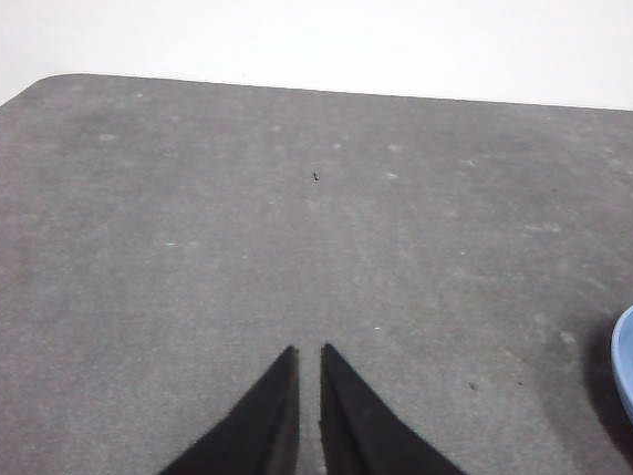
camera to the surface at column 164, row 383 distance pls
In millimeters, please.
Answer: ~260 mm
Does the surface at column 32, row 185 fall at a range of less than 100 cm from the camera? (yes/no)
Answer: yes
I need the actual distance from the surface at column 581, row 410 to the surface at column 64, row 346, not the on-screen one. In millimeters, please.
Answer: ~281 mm
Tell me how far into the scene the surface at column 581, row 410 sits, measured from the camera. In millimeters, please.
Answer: ~271 mm
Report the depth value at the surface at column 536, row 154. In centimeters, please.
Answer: ~58.5 cm
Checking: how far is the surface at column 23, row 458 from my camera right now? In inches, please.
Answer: ~8.6 in
